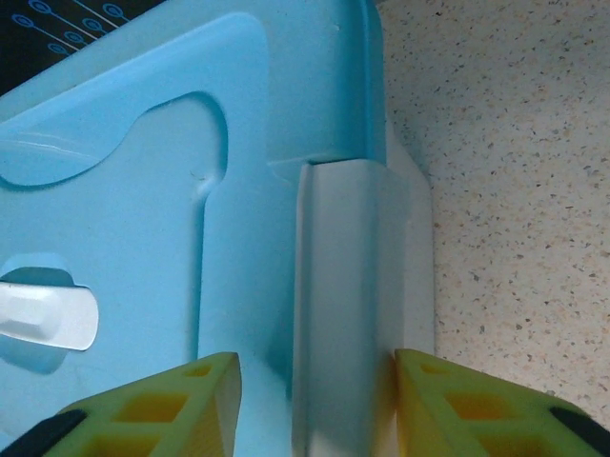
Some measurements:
Query: In this image, which is closer: pixel column 350, row 346 or pixel column 194, row 38?
Result: pixel column 350, row 346
Query: Say how far pixel column 350, row 346 is from pixel column 404, row 414. [cm]
Result: roughly 1.8 cm
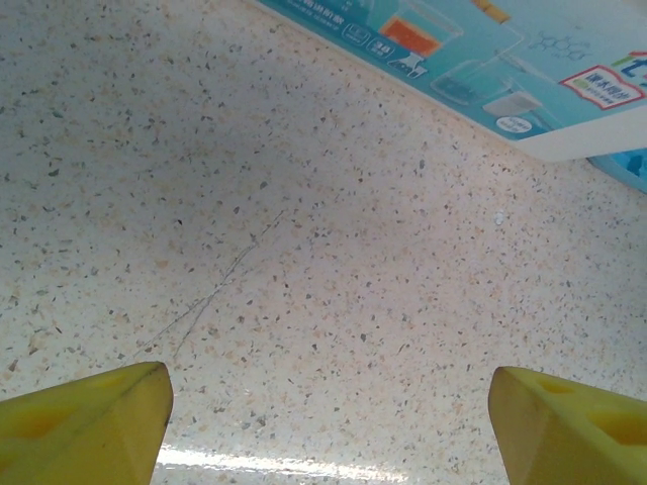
Query: In this image, which is closer: pixel column 333, row 181 or pixel column 446, row 40?
Result: pixel column 446, row 40
Query: Say how far pixel column 446, row 40 is from pixel column 451, row 298. [cm]
Result: roughly 13.9 cm
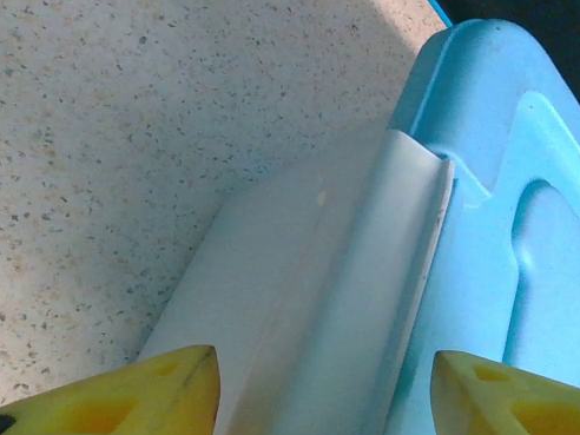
Query: In this image, which is closer: pixel column 140, row 268 or pixel column 234, row 146?
Result: pixel column 140, row 268
Query: Say how far pixel column 140, row 268 is from pixel column 134, row 383. [cm]
Result: roughly 17.5 cm
